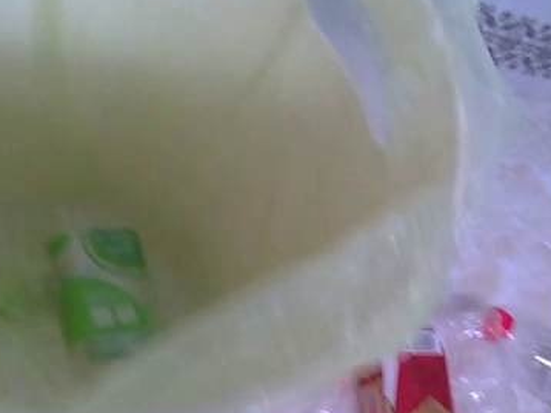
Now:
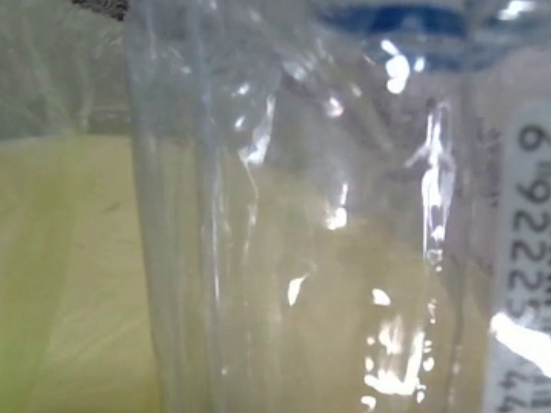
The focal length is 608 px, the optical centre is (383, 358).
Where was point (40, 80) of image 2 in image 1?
out of view
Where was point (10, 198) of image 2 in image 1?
out of view
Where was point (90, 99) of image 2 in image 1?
out of view
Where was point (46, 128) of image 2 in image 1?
out of view
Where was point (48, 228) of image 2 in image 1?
out of view
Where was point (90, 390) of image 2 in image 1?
out of view
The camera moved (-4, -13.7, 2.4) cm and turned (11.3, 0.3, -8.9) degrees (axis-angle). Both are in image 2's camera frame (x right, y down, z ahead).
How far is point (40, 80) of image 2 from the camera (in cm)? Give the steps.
Match in image 1: out of view, so can't triangulate
Depth by eye ~ 16.9 cm
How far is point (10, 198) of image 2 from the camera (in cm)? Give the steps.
Match in image 1: out of view, so can't triangulate
Depth by eye ~ 17.7 cm
